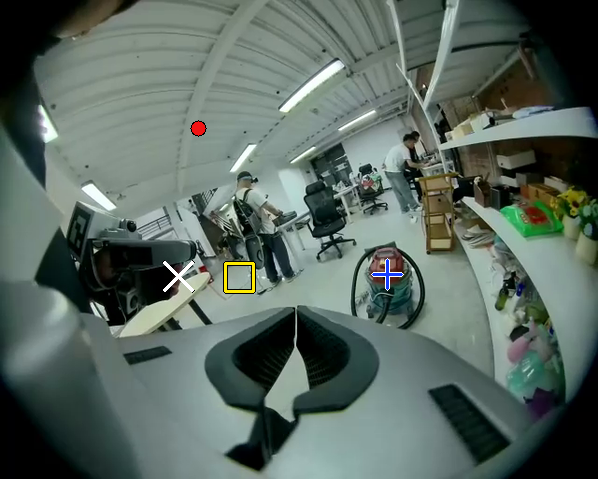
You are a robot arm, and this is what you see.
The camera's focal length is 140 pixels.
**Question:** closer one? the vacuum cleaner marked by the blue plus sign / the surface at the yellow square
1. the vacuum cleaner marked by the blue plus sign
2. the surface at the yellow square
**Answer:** 1

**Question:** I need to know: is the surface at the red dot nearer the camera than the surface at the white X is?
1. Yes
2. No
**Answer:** 2

